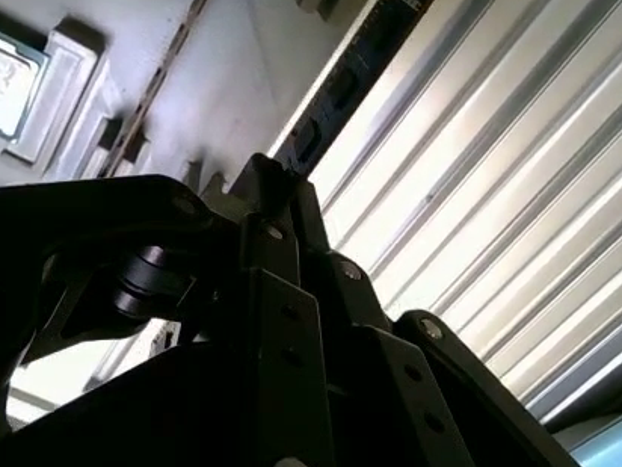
(1) How far away does the table @ (550, 159) sit from the point where this was shot?
Solution: roughly 26cm
(2) Which one's nearer, the spot at pixel (613, 18) or the spot at pixel (509, 381)?
Solution: the spot at pixel (613, 18)
(3) i need the depth for the spot at pixel (403, 316)
Solution: roughly 12cm
(4) Which is farther from the spot the photo was taken from, the spot at pixel (141, 303) or the spot at pixel (453, 306)?
Solution: the spot at pixel (453, 306)
(5) Depth of the spot at pixel (107, 363) from the viewer?
Solution: roughly 29cm
(6) Camera-to-spot at pixel (588, 451) range?
Solution: roughly 30cm
